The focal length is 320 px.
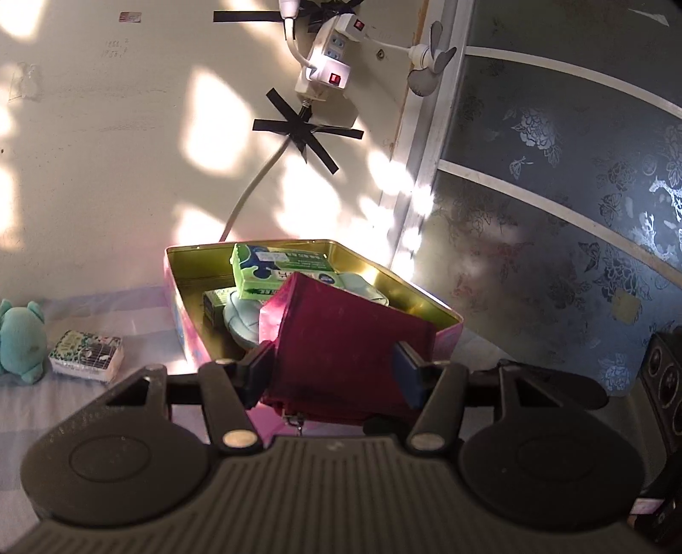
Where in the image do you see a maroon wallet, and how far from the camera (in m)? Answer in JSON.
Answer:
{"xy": [341, 341], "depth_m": 0.138}

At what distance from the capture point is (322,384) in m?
0.130

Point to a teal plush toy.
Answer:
(19, 341)

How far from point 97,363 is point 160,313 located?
0.491ft

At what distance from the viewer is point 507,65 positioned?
1.566 feet

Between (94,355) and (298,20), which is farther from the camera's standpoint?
(298,20)

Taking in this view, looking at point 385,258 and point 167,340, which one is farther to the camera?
point 385,258

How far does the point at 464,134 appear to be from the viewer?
1.946 feet

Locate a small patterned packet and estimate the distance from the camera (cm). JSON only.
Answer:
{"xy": [88, 356], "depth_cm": 24.2}

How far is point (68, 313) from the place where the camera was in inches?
12.64

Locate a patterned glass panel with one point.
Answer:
(553,245)

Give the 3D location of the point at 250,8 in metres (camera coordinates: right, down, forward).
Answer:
(-0.124, -0.396, 0.339)

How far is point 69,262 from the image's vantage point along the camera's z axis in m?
0.341

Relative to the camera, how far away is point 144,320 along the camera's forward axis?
14.24 inches

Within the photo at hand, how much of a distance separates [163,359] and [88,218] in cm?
23.1

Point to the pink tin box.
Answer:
[183,307]

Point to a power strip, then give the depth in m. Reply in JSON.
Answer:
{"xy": [330, 60], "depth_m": 0.397}

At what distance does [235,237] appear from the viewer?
1.707ft

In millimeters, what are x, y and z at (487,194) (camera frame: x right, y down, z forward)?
(314, -163, 582)

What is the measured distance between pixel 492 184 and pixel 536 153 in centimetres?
11.8

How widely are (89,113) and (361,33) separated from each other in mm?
419

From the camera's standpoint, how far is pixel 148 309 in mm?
387

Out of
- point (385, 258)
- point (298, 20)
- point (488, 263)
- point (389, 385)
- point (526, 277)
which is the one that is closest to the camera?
point (389, 385)
